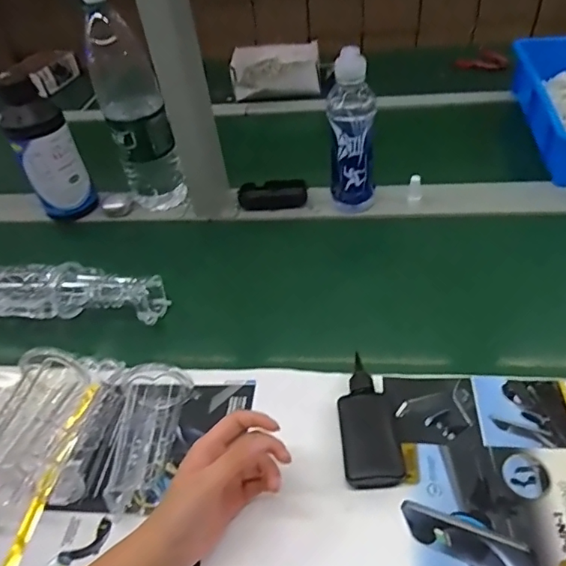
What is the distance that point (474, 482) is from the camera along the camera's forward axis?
17.76 inches

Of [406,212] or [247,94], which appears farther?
[247,94]

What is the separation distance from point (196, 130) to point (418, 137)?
2.083 feet

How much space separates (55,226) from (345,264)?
0.503 m

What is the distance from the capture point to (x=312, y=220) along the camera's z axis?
0.798 metres

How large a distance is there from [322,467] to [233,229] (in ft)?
1.507

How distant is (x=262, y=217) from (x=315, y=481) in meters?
0.456

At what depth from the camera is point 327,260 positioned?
85.3cm

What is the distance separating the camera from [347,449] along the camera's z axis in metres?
0.470

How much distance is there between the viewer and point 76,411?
519mm

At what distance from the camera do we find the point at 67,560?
17.58 inches

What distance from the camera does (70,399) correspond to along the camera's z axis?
1.679 feet

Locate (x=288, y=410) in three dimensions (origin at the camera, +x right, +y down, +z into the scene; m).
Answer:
(0.007, 0.130, 0.512)

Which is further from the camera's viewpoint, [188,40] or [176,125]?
[176,125]

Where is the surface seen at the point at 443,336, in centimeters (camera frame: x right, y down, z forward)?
(29.4, 9.7, 90.3)

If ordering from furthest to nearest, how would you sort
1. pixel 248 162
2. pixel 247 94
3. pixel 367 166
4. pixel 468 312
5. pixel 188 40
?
1. pixel 248 162
2. pixel 247 94
3. pixel 468 312
4. pixel 367 166
5. pixel 188 40

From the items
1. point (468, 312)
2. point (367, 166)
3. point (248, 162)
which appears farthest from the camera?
point (248, 162)

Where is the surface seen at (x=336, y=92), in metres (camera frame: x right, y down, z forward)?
(0.073, -0.256, 0.669)

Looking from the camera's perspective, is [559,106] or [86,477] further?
[559,106]

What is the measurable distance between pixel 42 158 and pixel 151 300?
1.044 ft

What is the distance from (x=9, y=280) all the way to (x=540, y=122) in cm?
85.1

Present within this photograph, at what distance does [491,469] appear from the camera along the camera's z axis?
18.02 inches

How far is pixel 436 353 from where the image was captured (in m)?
0.912
